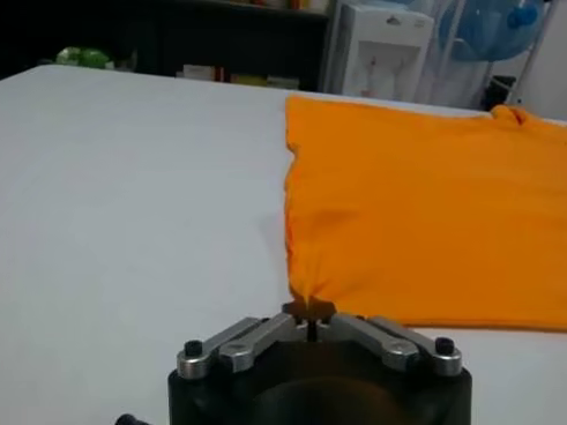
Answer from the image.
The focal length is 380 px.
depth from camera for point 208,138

17.1 in

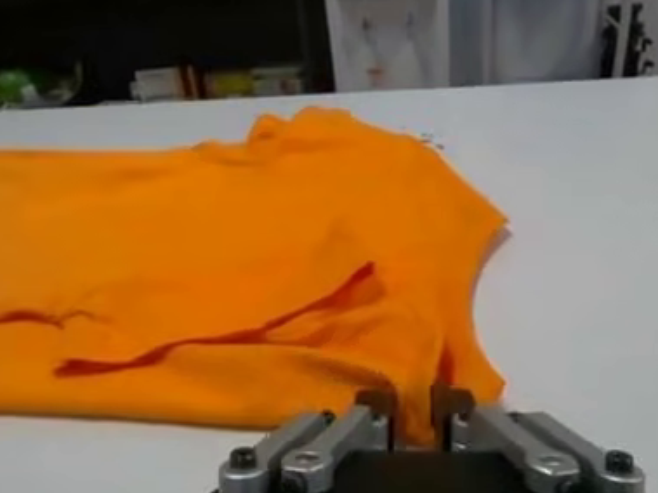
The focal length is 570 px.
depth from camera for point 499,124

19.4 in

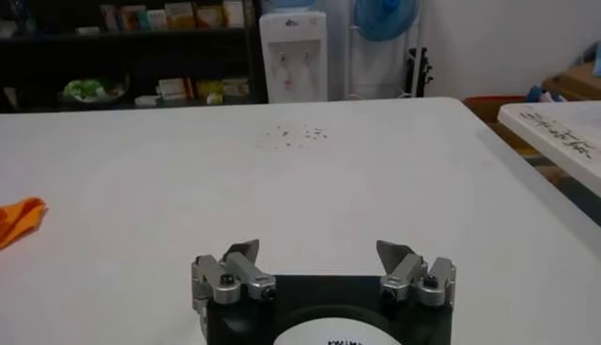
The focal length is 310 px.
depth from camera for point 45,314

10.0 in

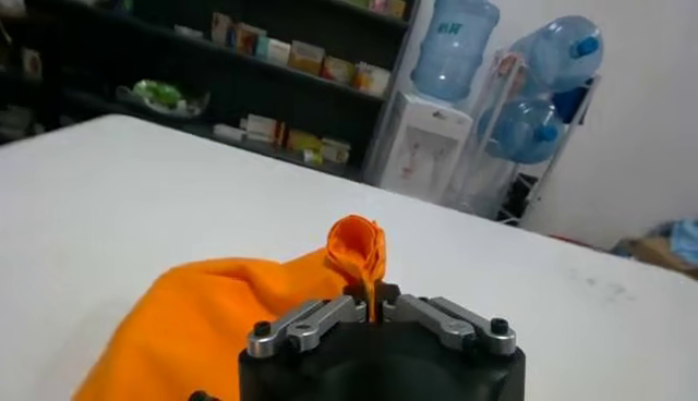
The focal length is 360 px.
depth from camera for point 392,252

19.1 in

